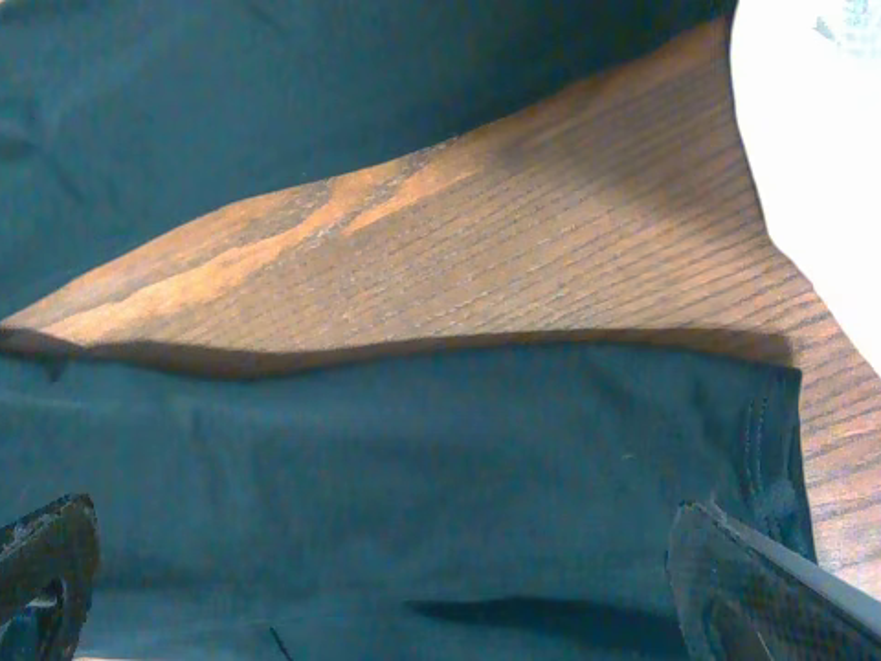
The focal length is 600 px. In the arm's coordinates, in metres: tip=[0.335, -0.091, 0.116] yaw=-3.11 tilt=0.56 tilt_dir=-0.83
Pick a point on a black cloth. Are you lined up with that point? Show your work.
Black cloth: pixel (401, 507)
Spot straight below the gripper: (519, 422)
Gap right in the image ≈ -0.045 m
Gap up in the image ≈ -0.037 m
Image right, in the arm's axes = (cos(yaw), sin(yaw)) = (cos(-3.11), sin(-3.11)) = (-1.000, -0.032)
Image up, in the arm's axes = (-sin(yaw), cos(yaw)) = (0.032, -1.000)
Move = gap right · image right + gap up · image up = -0.045 · (-1.000, -0.032) + (-0.037) · (0.032, -1.000) = (0.044, 0.038) m
Target = tip + move = (0.335, -0.091) + (0.044, 0.038) = (0.379, -0.053) m
Distance to move = √(0.044² + 0.038²) = 0.058 m
Lined up (within 0.02 m)? 0.058 ≥ 0.02, so no
